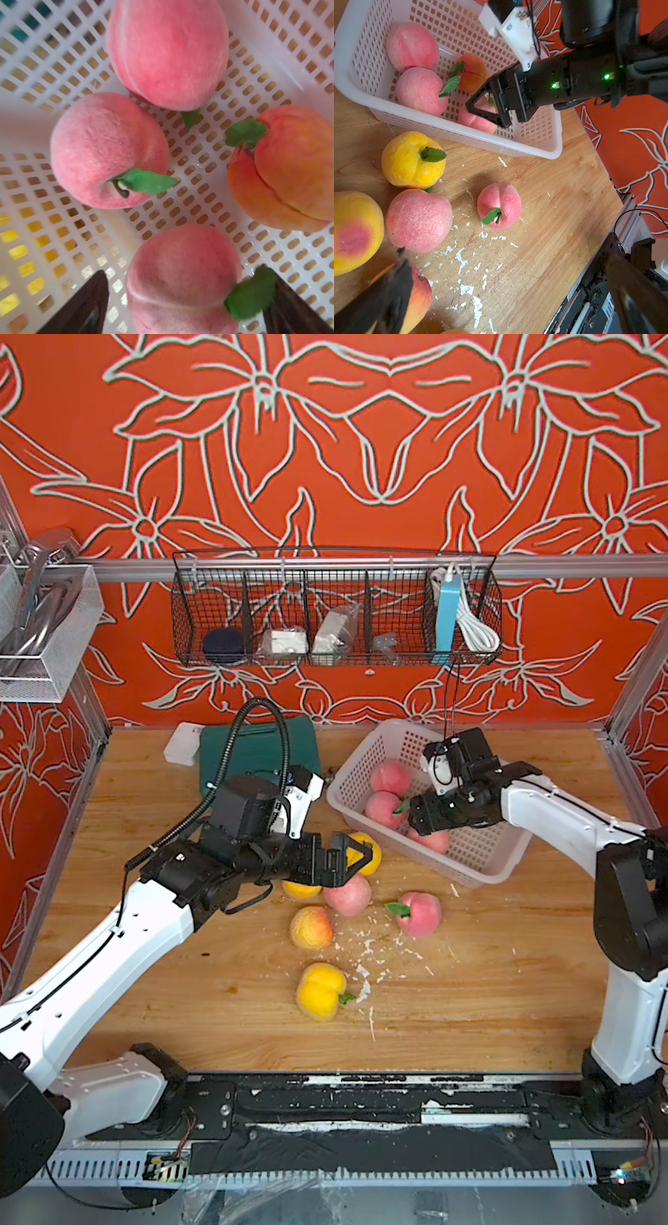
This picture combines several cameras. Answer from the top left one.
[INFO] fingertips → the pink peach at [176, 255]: 1.2 centimetres
